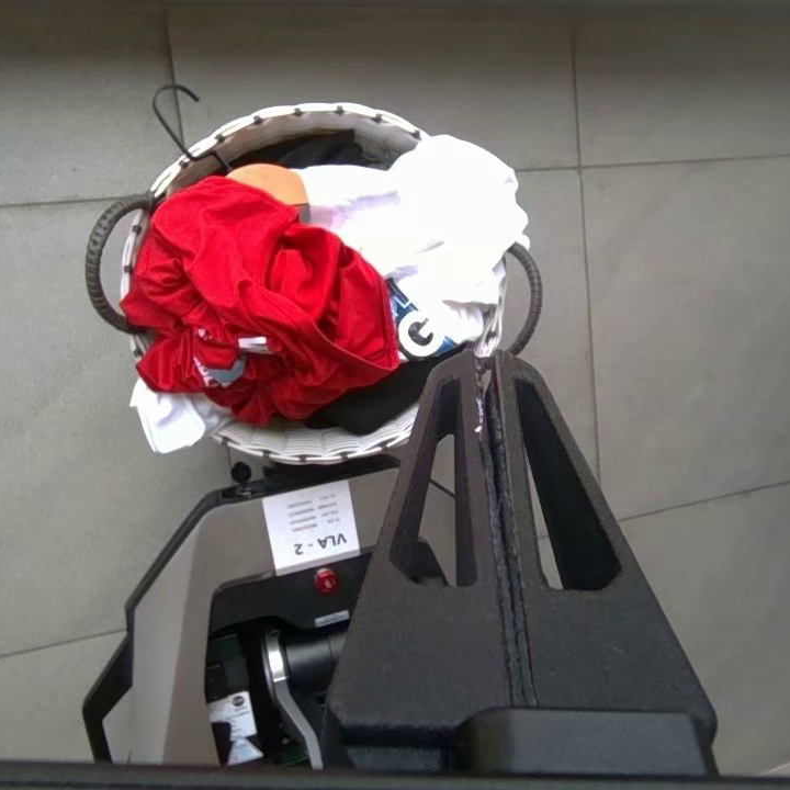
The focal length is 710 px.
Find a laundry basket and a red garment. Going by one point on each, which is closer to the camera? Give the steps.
Laundry basket: pixel (289, 442), depth ≈ 78.1 cm
Red garment: pixel (245, 272), depth ≈ 60.8 cm
Depths: 60.8 < 78.1
Closer to the camera: red garment
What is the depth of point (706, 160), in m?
1.258
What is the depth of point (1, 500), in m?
0.993
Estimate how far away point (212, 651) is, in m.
0.882
